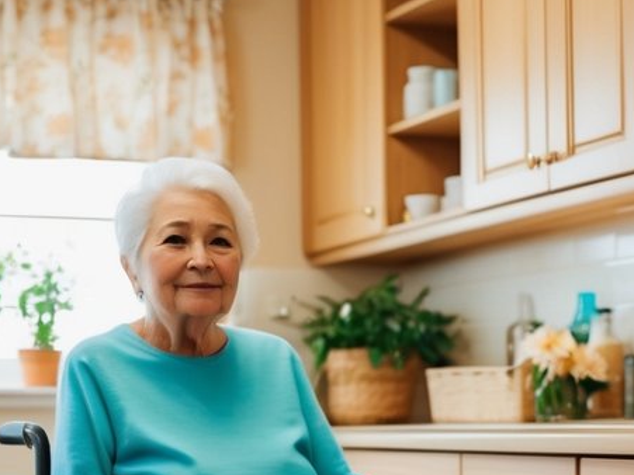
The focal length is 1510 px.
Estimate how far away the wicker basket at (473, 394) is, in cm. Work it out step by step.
Opposite edges: (427, 395), (534, 394)
Physical size ~ 25.4 cm
Apparent size = sqrt((534 - 427)**2 + (395 - 394)**2) = 107 px
Distance from the camera = focal length * physical size / apparent size = 1510 * 25.4 / 107 = 358.4 cm
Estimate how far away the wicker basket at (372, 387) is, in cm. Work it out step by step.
Opposite edges: (322, 372), (420, 372)
Physical size ~ 26.2 cm
Apparent size = 420 - 322 = 98 px
Distance from the camera = focal length * physical size / apparent size = 1510 * 26.2 / 98 = 403.7 cm
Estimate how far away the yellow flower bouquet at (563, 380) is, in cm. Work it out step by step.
Opposite edges: (562, 328), (562, 421)
Physical size ~ 20.2 cm
Apparent size = 421 - 328 = 93 px
Distance from the camera = focal length * physical size / apparent size = 1510 * 20.2 / 93 = 328.0 cm
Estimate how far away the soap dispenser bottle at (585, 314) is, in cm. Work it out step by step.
Opposite edges: (591, 291), (578, 343)
Physical size ~ 12.3 cm
Apparent size = sqrt((591 - 578)**2 + (343 - 291)**2) = 54 px
Distance from the camera = focal length * physical size / apparent size = 1510 * 12.3 / 54 = 343.9 cm
